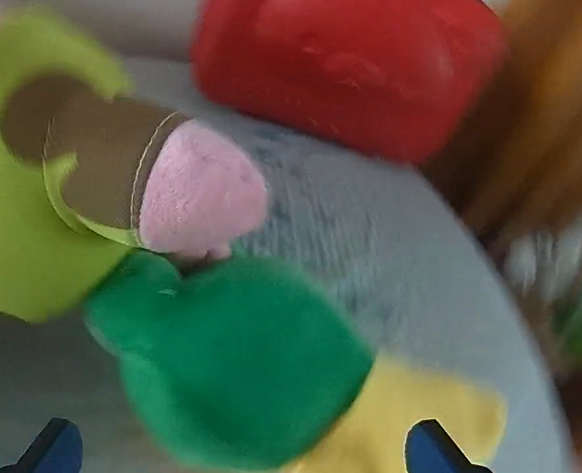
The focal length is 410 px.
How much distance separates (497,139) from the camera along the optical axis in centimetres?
61.1

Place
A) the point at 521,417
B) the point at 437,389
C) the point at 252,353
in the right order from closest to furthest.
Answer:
the point at 252,353, the point at 437,389, the point at 521,417

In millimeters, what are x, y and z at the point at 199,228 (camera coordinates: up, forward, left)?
(2, 101, 23)

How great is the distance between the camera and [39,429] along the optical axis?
16.6 centimetres

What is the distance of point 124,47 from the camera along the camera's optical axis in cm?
48.7

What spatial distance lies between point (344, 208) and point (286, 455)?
0.283 meters

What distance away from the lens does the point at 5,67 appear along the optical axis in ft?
0.276

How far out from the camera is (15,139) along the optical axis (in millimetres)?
85

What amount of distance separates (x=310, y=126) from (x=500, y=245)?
558 mm

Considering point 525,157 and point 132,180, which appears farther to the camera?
point 525,157

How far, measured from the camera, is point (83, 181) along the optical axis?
9.0 cm

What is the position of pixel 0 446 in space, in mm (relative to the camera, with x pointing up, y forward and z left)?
(-103, 149, 149)

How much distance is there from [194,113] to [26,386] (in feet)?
1.038

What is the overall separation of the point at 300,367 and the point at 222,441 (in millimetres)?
42

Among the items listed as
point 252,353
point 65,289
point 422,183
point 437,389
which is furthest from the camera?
point 422,183

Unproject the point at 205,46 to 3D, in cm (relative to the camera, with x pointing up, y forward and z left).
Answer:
(19.7, 37.9, 8.1)

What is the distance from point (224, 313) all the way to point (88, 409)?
4.33 inches

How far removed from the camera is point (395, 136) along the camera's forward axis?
0.443m

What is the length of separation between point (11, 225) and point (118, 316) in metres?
0.055

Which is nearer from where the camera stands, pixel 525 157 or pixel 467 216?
pixel 525 157

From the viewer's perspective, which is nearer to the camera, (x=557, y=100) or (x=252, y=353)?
(x=252, y=353)

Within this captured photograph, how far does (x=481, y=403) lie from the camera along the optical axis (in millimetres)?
165

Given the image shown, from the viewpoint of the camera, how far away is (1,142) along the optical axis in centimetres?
8.3
